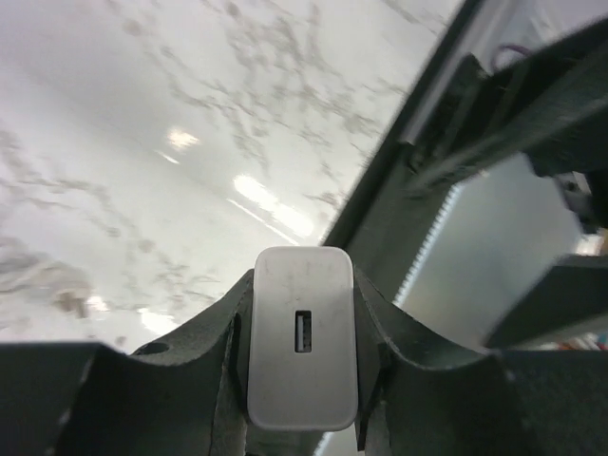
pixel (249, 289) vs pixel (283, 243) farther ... Pixel (283, 243).
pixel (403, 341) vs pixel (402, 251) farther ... Pixel (402, 251).
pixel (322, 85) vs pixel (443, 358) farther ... Pixel (322, 85).
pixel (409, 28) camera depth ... 19.0 in.
